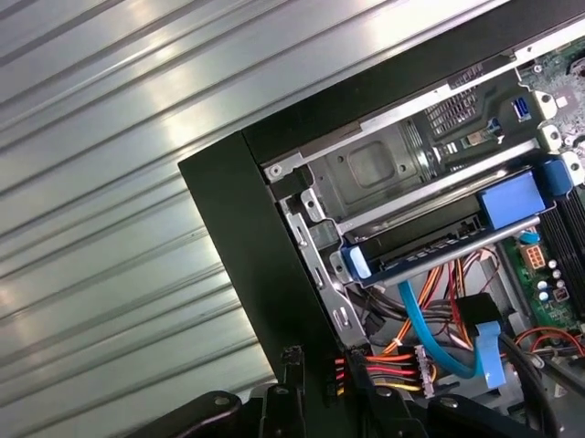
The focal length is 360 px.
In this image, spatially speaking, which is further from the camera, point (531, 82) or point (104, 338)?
point (104, 338)

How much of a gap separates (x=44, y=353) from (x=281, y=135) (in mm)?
369

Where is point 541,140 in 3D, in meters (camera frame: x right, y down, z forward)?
(0.122, -0.041, 0.175)

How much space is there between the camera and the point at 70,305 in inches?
14.40

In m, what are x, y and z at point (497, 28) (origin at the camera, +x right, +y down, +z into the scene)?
(0.090, -0.086, 0.157)

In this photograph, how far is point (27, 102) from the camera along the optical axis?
13.91 inches

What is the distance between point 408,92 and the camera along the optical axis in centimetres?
16.2

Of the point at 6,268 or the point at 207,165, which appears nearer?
the point at 207,165

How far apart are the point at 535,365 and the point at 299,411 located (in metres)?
0.27

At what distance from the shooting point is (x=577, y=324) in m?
0.31

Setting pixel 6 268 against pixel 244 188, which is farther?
pixel 6 268

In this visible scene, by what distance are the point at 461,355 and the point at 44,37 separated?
0.50m

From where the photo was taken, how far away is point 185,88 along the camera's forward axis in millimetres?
343

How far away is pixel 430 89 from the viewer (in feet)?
0.54

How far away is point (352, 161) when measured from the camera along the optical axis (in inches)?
13.12

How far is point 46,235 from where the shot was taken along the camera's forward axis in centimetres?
36.2

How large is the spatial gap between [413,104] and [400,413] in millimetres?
131
